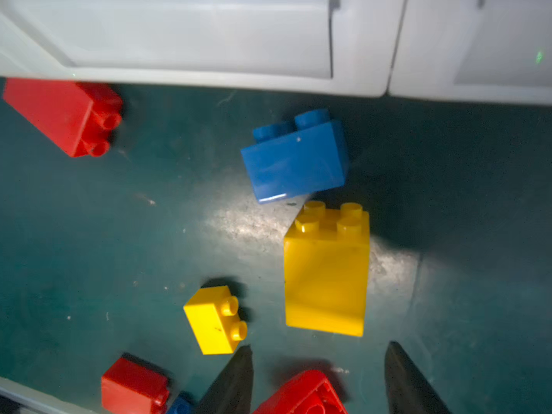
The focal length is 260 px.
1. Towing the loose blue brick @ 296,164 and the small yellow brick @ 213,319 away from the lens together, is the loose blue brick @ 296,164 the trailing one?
Yes
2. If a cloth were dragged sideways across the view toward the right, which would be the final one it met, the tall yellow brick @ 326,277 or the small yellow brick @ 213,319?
The tall yellow brick
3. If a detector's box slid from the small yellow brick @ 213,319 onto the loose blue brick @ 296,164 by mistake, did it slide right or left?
Right
